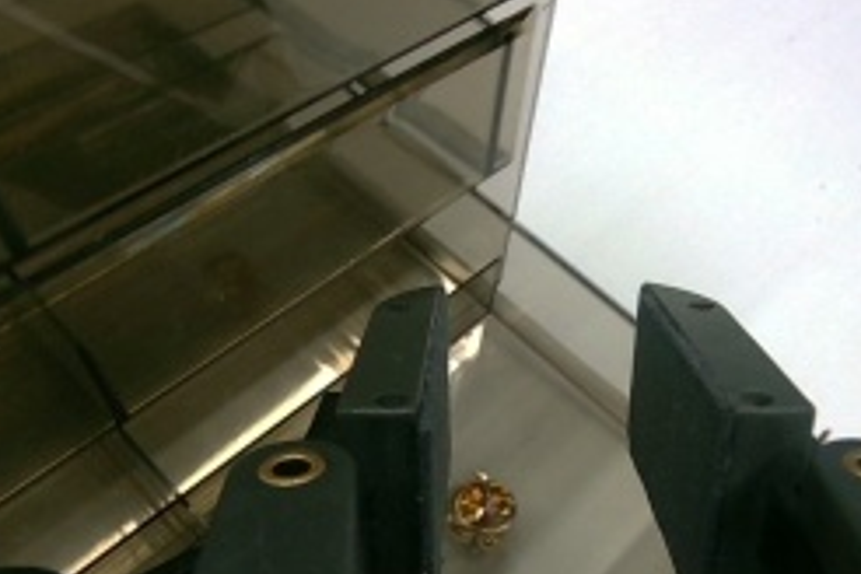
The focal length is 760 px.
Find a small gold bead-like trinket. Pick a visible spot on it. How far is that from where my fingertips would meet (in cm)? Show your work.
Where the fingertips would meet: pixel (523, 352), depth ≈ 10.8 cm
Small gold bead-like trinket: pixel (481, 509), depth ≈ 13.4 cm
Forward = object depth − fingertip depth = 13.4 − 10.8 = 2.6 cm
Right of the fingertips ≈ -0.6 cm
Down from the fingertips ≈ 2.6 cm
Straight-line distance = √(forward² + right² + down²) = √(2.6² + (-0.6)² + 2.6²) = 3.7 cm
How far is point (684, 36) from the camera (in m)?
0.234
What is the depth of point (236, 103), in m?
0.083
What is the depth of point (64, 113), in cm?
6.8
